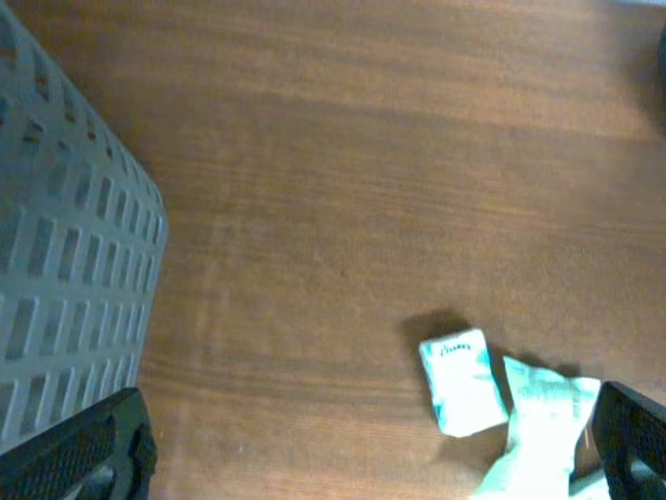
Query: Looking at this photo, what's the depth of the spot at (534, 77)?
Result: 42.2 cm
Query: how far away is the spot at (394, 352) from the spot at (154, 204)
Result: 23.1 cm
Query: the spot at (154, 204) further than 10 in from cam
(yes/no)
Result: yes
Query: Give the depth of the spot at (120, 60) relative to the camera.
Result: 45.0 cm
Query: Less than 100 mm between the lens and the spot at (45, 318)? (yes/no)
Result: no
